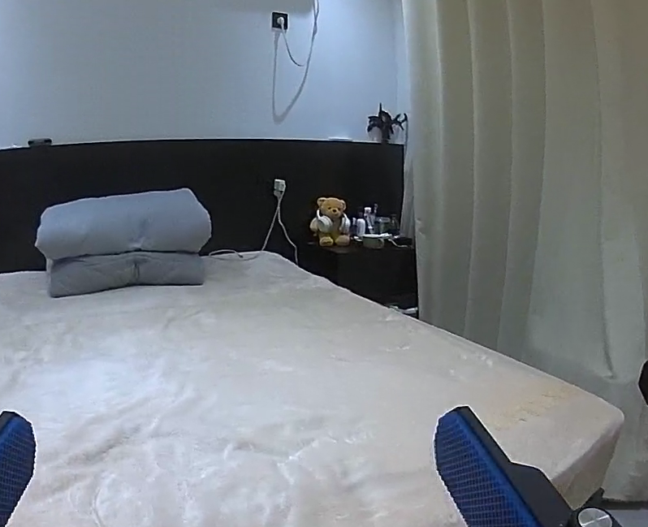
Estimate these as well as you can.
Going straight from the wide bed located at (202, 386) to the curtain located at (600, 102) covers 1.4 metres.
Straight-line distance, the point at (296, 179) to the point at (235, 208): 0.4 metres.
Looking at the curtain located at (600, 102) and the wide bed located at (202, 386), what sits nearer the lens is the wide bed.
